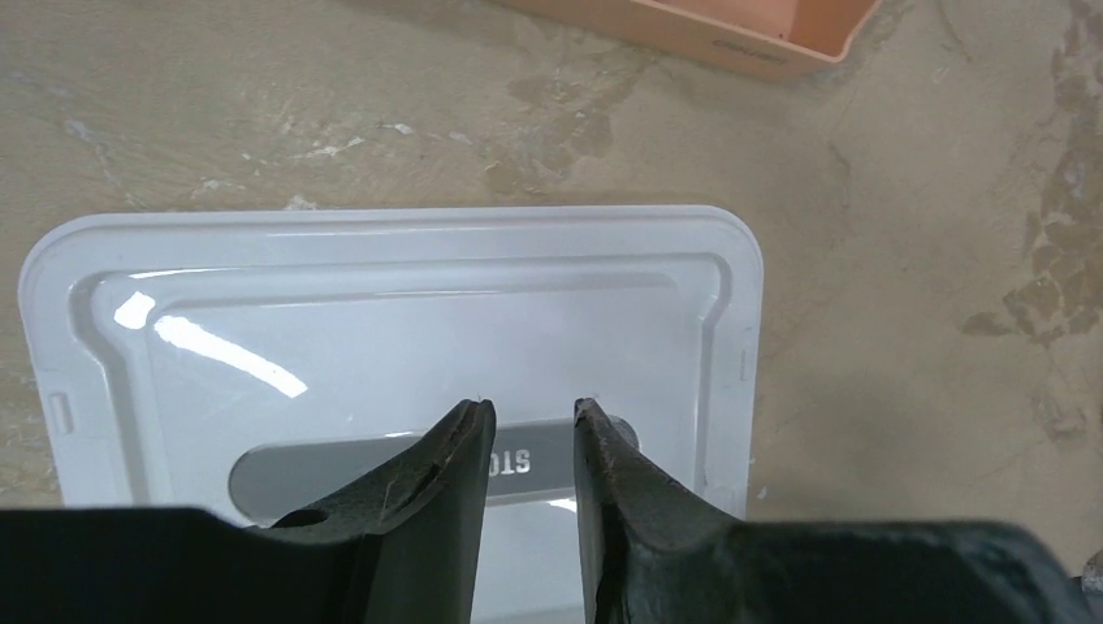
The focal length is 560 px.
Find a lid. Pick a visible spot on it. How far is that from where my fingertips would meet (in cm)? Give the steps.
Where the fingertips would meet: pixel (530, 412), depth ≈ 14.8 cm
Lid: pixel (254, 341), depth ≈ 21.7 cm
Ahead = object depth − fingertip depth = 21.7 − 14.8 = 6.9 cm
Right of the fingertips ≈ -11.2 cm
Down from the fingertips ≈ -1.6 cm
Straight-line distance = √(ahead² + right² + down²) = √(6.9² + (-11.2)² + (-1.6)²) = 13.3 cm
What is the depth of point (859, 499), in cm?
30.9
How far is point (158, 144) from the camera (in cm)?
20.5
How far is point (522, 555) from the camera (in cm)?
25.8
